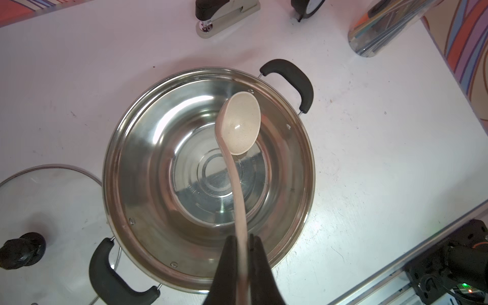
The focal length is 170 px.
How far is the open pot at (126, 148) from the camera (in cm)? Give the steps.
Actual size ≈ 26.4 cm
Opposite edges: (107, 215), (308, 138)
Apparent size = sqrt((308 - 107)^2 + (215 - 138)^2) = 215 px
Distance from the camera = focal length * actual size / apparent size = 170 * 26.4 / 215 = 20.9 cm
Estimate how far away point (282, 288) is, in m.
0.31
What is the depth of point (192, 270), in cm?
20.9
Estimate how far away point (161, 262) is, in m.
0.20
